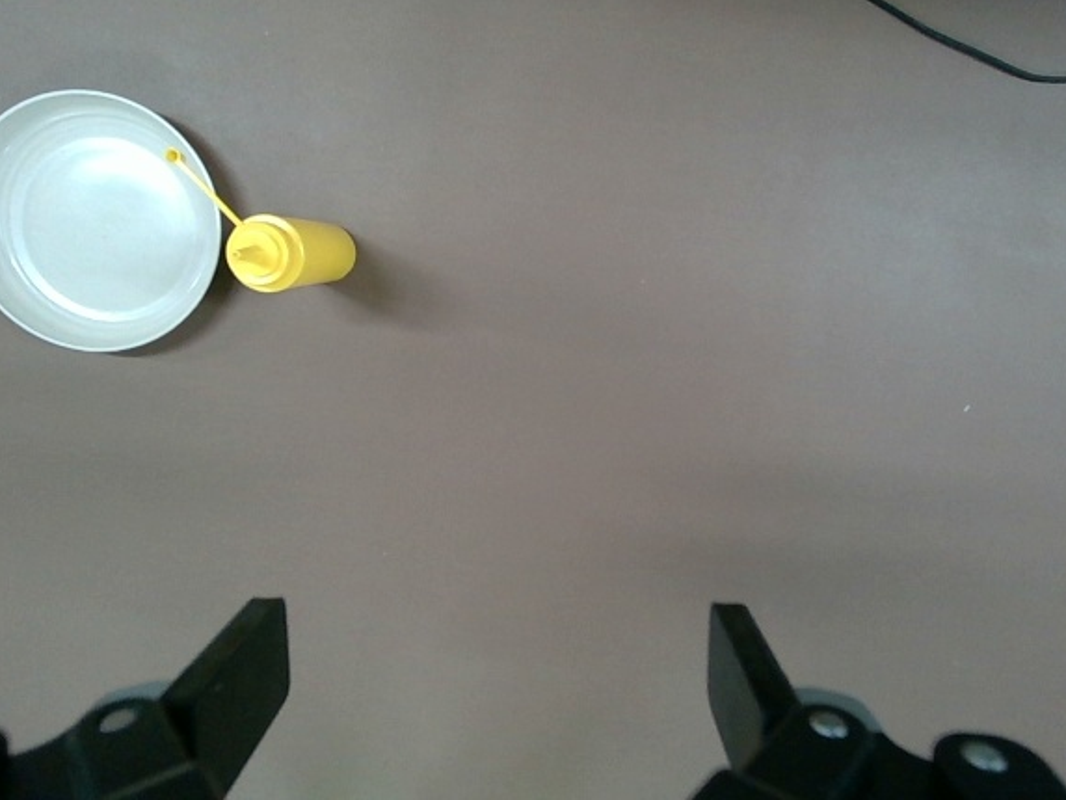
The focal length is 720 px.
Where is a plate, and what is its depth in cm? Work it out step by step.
Position in the image: (90, 240)
Endpoints: (0, 309), (176, 133)
Size in the image = sqrt((176 - 0)^2 + (309 - 133)^2) = 249 px
Real size: about 19.8 cm
Distance = focal length * real size / size in the image = 720 * 19.8 / 249 = 57.3 cm
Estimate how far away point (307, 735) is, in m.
0.634
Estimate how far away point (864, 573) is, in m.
0.626
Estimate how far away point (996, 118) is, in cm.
58.0
